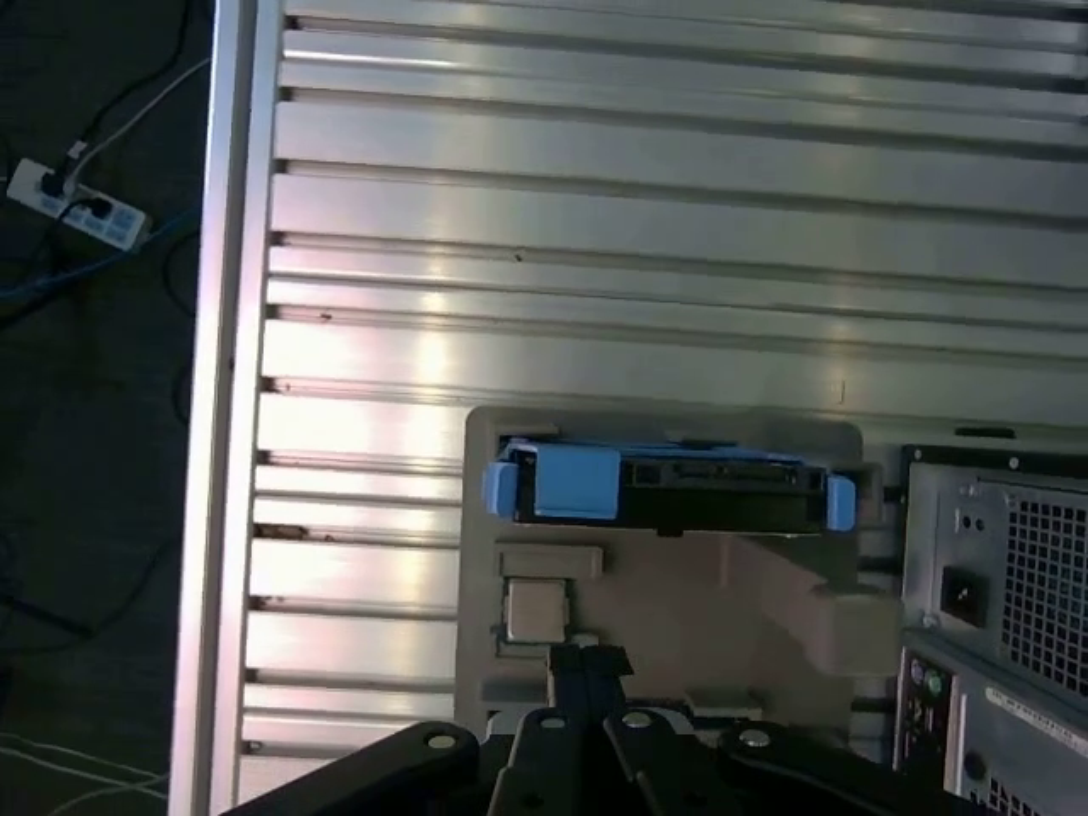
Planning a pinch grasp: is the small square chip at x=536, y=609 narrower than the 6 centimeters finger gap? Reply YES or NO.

YES

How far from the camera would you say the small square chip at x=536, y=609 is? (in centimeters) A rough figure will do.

35 centimeters

